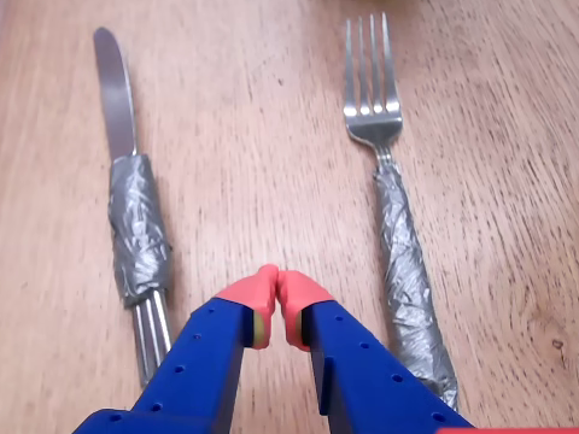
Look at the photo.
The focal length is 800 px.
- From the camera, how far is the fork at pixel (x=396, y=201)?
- Its depth is about 30.7 cm.
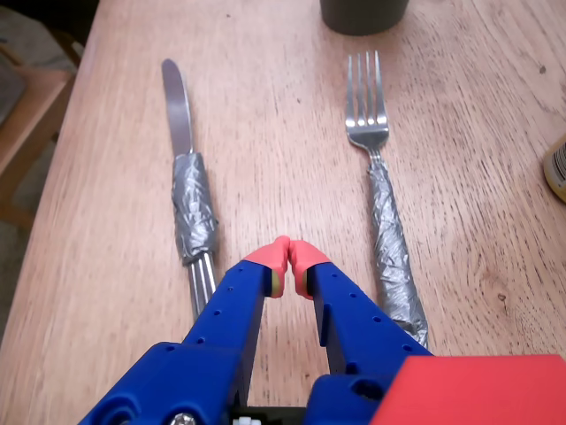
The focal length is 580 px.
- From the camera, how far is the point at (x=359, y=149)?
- Its depth is about 34.6 cm.
